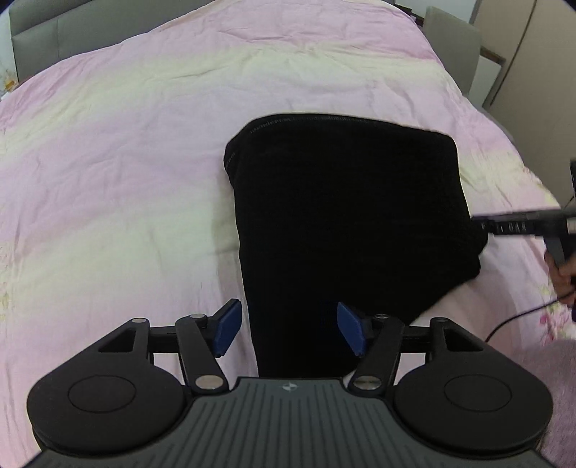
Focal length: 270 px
(1) Calculate the distance from pixel column 303, row 169 to pixel column 101, row 154.
(a) 9.2 in
(b) 13.4 in
Solution: (b)
(2) Which is at a greater distance from the camera, pixel column 184, row 306 or pixel column 131, row 230?
(a) pixel column 131, row 230
(b) pixel column 184, row 306
Solution: (a)
(3) How far is it from pixel column 402, row 60 over to pixel column 305, row 39?
(a) 12.0 in
(b) 20.4 in
Solution: (a)
(4) How far away from the viewer does pixel column 101, row 154 sit?
(a) 13.5 in
(b) 6.3 in
(c) 29.1 in
Solution: (a)
